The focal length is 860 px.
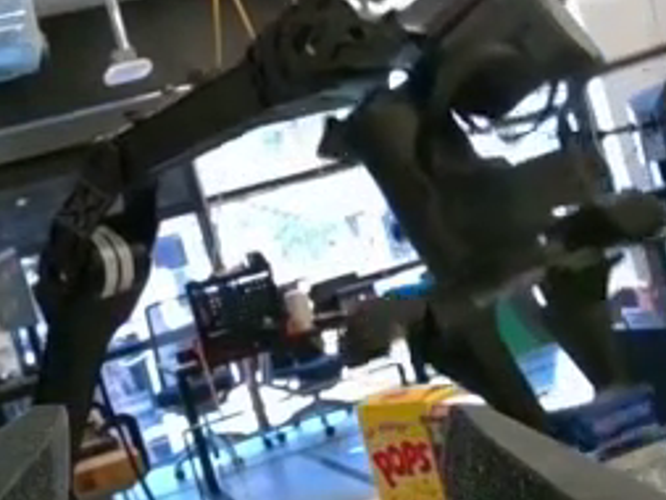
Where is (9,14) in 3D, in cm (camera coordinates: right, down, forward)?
(-152.2, -111.1, 394.7)

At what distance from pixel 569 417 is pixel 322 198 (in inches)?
169.48

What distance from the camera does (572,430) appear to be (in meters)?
0.428

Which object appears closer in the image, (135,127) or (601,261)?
(601,261)

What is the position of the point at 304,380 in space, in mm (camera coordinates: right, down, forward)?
(-145, 608, 4018)

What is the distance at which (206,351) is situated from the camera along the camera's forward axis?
12.773 ft

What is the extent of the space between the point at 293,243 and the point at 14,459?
4.543 metres

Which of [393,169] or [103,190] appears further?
[103,190]

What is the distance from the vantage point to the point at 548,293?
47.2cm

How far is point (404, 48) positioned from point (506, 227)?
10.8 centimetres

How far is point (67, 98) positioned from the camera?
4.619 m

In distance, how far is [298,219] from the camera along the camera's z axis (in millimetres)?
4655

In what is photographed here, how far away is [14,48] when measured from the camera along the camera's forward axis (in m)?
4.243

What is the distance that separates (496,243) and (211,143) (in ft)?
0.650

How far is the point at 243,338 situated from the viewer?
3.924 meters

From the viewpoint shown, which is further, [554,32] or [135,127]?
[135,127]

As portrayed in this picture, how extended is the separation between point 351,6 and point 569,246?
0.552 feet

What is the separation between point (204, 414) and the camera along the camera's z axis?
3.952 meters

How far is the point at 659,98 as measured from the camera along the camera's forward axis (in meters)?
4.489

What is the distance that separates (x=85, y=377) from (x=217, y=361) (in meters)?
3.296

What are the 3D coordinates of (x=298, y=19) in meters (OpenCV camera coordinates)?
(-0.021, -0.126, 0.485)
